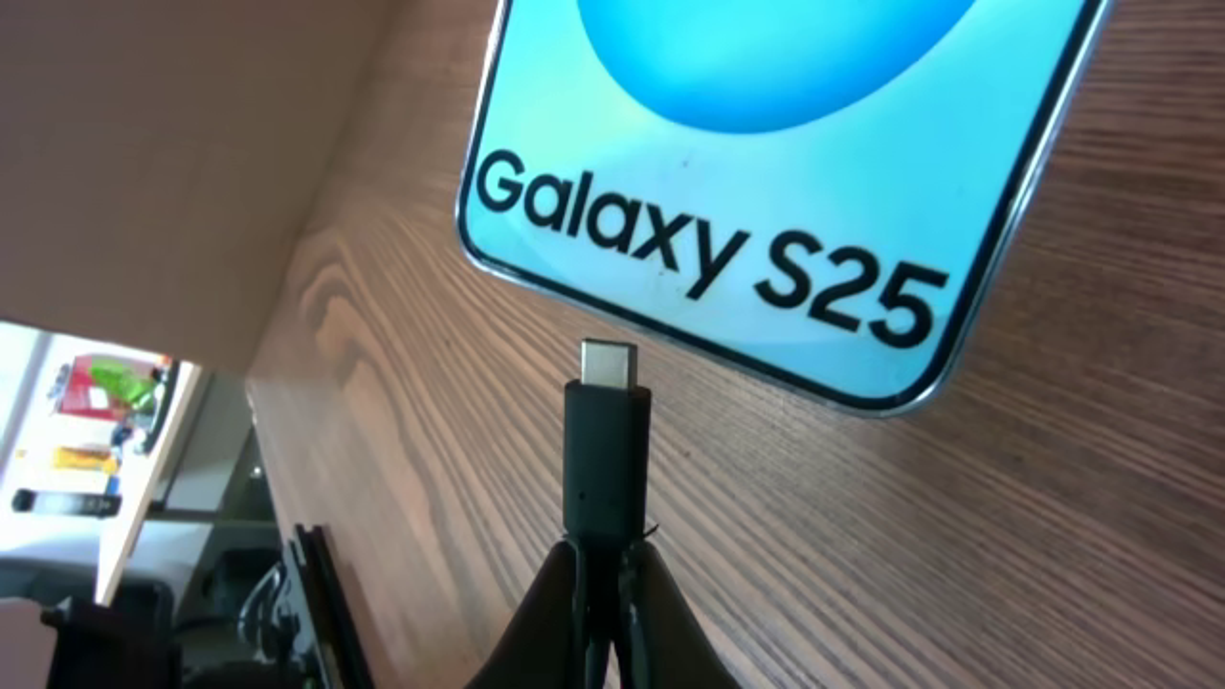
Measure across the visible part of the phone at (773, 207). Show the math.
Actual size ≈ 7.2 cm
Edges: (458, 207), (1023, 207)
Size in the image = 1023 − 458 = 565 px
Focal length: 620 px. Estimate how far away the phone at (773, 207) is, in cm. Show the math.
Depth = focal length × actual size / size in the image = 620 × 7.2 / 565 = 7.9 cm
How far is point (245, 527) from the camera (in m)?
2.090
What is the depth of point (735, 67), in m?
0.073
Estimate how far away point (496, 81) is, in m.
0.089
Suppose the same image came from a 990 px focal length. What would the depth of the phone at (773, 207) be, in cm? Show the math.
Depth = focal length × actual size / size in the image = 990 × 7.2 / 565 = 12.6 cm
